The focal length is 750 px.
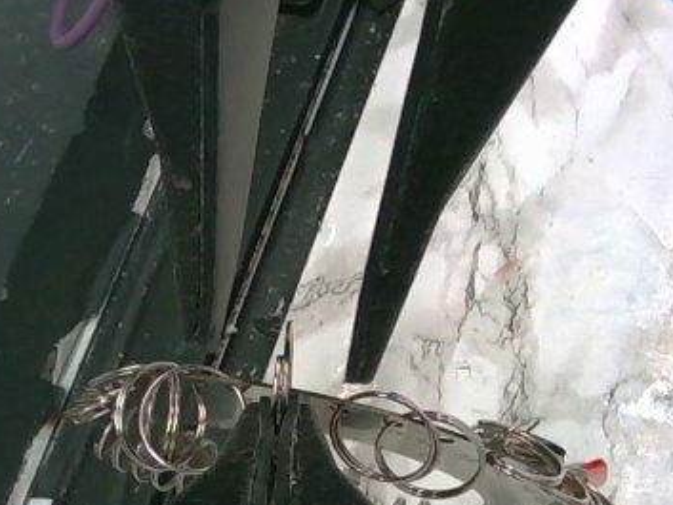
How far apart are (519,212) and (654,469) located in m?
0.125

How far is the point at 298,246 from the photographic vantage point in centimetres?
36.5

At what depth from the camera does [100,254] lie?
1.253 feet

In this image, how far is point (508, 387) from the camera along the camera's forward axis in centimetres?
31.7

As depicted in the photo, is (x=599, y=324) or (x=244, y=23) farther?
(x=599, y=324)

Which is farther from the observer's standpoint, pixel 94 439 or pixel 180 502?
pixel 94 439

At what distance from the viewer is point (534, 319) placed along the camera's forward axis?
326 millimetres

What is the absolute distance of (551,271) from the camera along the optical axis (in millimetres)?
333

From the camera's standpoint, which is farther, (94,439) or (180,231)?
(94,439)

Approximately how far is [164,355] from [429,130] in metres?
0.278

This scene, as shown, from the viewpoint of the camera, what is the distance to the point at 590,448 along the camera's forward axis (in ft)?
0.984

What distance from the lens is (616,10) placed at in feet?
1.246

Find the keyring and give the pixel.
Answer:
(159, 410)

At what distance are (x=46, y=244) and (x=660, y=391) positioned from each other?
304mm

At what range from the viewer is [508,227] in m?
0.346

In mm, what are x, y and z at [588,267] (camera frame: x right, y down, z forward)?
(110, 7, 331)

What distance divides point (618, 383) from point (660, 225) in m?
0.074

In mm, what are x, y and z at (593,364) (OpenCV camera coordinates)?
(108, 47, 313)
